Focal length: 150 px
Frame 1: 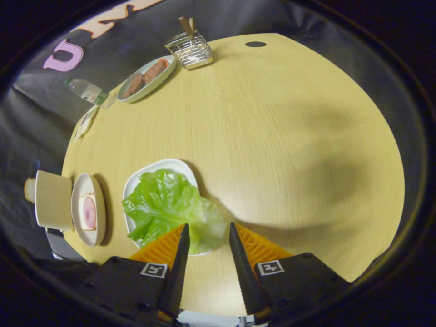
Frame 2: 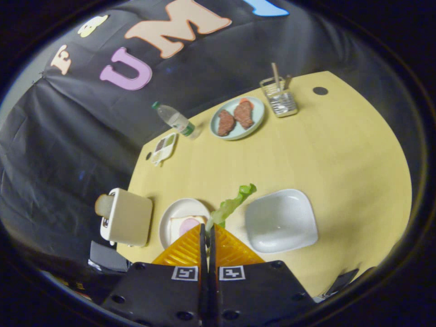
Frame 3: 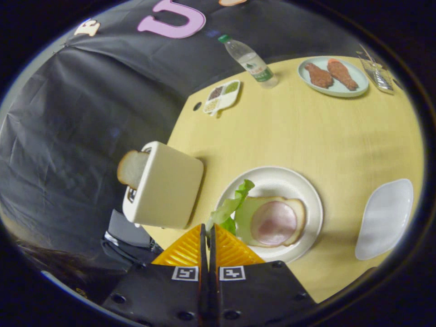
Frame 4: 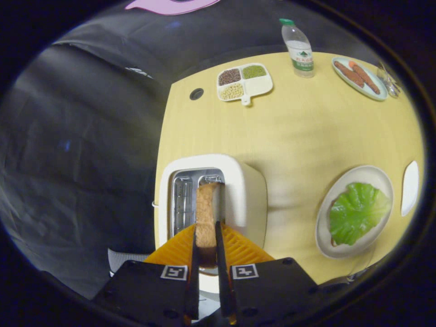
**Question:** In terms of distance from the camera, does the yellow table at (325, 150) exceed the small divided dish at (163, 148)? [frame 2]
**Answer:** No.

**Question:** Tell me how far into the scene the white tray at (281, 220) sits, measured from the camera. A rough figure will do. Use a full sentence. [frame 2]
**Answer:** The estimated depth of the white tray at (281, 220) from the camera is 265 mm.

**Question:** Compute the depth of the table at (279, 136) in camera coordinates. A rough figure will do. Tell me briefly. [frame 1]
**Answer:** The depth of the table at (279, 136) is 178 mm.

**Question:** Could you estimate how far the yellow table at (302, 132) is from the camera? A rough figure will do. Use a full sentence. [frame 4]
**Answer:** The distance between the lens and the yellow table at (302, 132) is 279 mm.

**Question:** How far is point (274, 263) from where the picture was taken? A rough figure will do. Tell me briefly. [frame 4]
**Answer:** The camera is separated from point (274, 263) by 63 mm.

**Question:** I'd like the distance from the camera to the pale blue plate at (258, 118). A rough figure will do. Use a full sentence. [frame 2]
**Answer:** The pale blue plate at (258, 118) has a depth from the camera of 455 mm.

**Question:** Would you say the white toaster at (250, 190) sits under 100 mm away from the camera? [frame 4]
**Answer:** No.

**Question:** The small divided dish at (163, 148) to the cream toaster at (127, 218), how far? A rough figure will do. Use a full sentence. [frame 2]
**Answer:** The straight-line distance between the small divided dish at (163, 148) and the cream toaster at (127, 218) is 412 mm.

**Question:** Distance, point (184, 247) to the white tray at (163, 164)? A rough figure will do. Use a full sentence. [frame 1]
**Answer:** The white tray at (163, 164) lies at a distance from point (184, 247) of about 145 mm.

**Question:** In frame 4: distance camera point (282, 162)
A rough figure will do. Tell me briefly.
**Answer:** The camera sees point (282, 162) at a depth of 287 mm.

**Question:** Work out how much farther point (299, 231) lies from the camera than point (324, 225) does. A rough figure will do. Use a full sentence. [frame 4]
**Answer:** Seen from the camera, point (299, 231) lies further off than point (324, 225) by about 33 mm.

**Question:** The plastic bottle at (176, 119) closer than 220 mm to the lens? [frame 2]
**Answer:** No.

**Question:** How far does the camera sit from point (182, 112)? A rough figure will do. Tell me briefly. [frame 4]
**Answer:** From the lens, point (182, 112) is about 463 mm away.

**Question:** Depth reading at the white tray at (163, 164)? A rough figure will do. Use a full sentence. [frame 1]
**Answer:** The white tray at (163, 164) appears at a camera distance of 210 mm.

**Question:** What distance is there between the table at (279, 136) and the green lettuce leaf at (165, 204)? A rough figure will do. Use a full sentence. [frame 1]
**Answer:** Measured in 3D, the distance from the table at (279, 136) to the green lettuce leaf at (165, 204) is 179 mm.

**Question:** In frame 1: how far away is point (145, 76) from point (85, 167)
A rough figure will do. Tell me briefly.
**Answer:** Point (85, 167) and point (145, 76) are 378 mm apart.

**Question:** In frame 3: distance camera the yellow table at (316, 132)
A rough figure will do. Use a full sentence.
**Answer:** The yellow table at (316, 132) has a depth from the camera of 248 mm.

